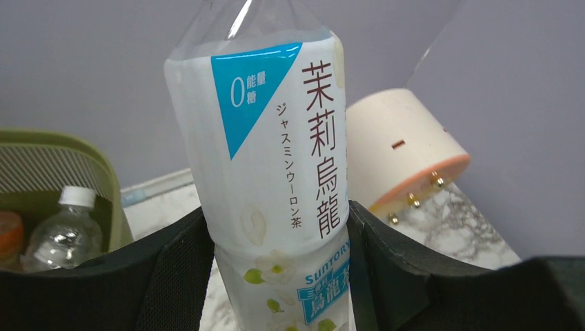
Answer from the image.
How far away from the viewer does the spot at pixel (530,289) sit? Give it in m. 0.04
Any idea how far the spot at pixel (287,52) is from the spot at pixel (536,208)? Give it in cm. 84
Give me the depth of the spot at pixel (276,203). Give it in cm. 9
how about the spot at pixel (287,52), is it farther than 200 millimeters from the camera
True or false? false
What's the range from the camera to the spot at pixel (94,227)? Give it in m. 0.32
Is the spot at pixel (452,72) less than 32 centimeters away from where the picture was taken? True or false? false
